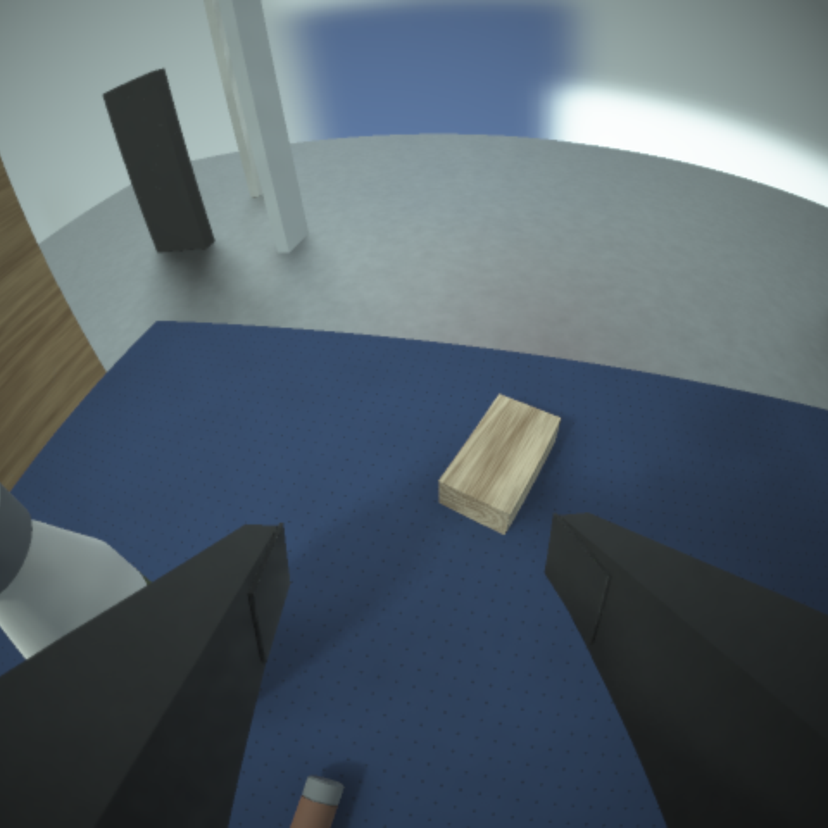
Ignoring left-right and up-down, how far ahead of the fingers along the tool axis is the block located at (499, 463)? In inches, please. ~4.9 inches
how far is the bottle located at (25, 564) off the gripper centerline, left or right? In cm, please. Left: 9.6 centimetres
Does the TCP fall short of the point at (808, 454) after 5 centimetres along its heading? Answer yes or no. Yes
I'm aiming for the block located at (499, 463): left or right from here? Right
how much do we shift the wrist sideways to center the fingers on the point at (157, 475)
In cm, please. Left: 15.7 centimetres
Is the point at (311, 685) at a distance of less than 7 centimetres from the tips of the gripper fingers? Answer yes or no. No
